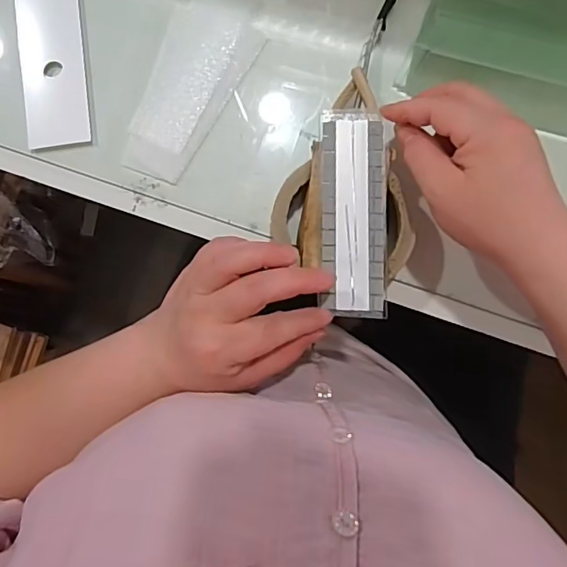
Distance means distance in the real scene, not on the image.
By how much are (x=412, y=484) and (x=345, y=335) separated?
0.797 feet

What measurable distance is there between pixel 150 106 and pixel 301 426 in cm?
25.6

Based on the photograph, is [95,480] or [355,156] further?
[355,156]

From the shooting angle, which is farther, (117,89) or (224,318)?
(117,89)

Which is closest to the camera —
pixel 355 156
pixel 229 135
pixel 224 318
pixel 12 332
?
pixel 224 318

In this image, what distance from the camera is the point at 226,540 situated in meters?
0.253

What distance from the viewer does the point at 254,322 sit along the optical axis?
315 millimetres

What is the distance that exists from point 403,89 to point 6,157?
1.033 feet

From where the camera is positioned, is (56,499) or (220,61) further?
(220,61)

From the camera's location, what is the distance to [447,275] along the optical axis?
0.391m

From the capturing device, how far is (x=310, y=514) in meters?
0.274

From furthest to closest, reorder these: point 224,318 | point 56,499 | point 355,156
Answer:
point 355,156
point 224,318
point 56,499

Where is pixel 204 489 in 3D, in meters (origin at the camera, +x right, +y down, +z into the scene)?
(-0.042, 0.101, 0.266)

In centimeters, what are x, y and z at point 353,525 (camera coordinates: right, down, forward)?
(3.1, 11.5, 27.4)

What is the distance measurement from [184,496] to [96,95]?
296mm

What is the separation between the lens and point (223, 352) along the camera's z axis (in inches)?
12.14

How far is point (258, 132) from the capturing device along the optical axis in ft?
1.243

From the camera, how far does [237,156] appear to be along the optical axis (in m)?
0.380

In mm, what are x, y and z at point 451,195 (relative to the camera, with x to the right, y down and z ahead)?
(93, -52, 298)

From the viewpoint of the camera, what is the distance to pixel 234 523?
0.852ft

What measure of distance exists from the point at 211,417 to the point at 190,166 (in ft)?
0.610

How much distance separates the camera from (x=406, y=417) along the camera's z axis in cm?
40.5

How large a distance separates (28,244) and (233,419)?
16.38 inches
